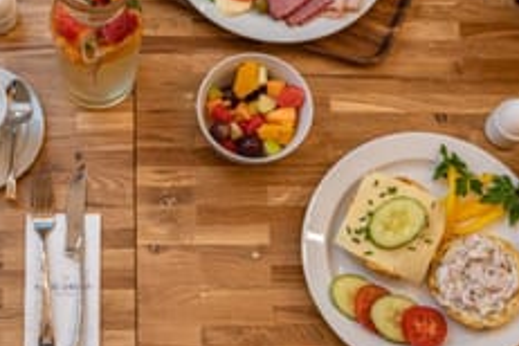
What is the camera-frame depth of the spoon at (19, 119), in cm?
159.4
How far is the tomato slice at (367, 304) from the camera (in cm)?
152.8
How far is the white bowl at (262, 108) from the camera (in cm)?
159.6
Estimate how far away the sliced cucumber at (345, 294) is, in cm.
154.1
